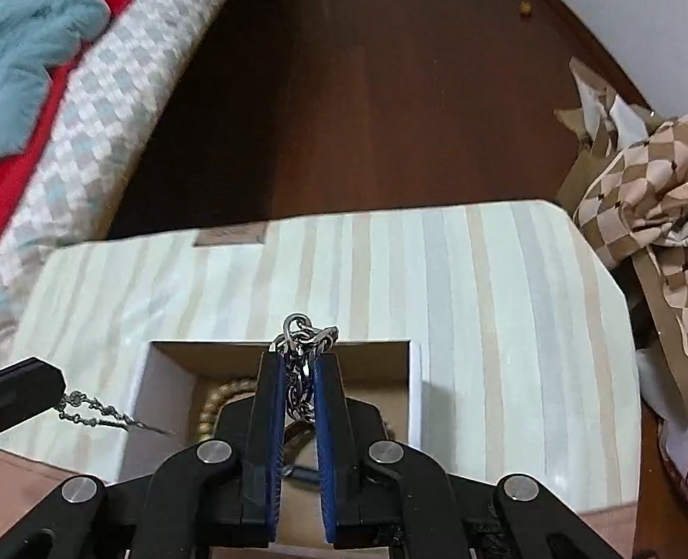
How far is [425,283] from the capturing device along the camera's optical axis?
0.329m

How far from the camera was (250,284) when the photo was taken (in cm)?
36.2

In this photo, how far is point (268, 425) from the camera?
8.8 centimetres

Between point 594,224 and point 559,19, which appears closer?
point 594,224

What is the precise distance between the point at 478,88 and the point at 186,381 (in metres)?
1.108

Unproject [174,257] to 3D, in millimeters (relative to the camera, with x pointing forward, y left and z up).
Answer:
(397, 161, 20)

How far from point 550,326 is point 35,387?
0.305 m

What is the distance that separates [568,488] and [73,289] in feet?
1.587

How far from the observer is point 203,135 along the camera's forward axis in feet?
4.037

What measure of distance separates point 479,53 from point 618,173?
32.09 inches

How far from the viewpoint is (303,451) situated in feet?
0.881

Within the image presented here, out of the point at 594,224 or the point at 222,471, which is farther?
the point at 594,224

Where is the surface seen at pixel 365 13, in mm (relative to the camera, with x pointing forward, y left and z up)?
(1453, -104, 1009)

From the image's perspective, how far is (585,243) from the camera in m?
0.308

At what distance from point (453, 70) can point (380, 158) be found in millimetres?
417

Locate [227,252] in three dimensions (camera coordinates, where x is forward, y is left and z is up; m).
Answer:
(0.385, 0.105, 0.024)

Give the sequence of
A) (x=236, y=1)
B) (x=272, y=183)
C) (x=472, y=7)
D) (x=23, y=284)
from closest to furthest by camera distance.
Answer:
(x=23, y=284), (x=272, y=183), (x=472, y=7), (x=236, y=1)

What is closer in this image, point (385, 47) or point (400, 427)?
point (400, 427)

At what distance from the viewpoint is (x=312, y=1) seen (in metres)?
1.608

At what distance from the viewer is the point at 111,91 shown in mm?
609

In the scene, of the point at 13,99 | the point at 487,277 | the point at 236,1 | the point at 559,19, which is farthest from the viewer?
the point at 236,1

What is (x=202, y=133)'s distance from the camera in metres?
1.242

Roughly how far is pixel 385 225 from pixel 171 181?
3.177ft
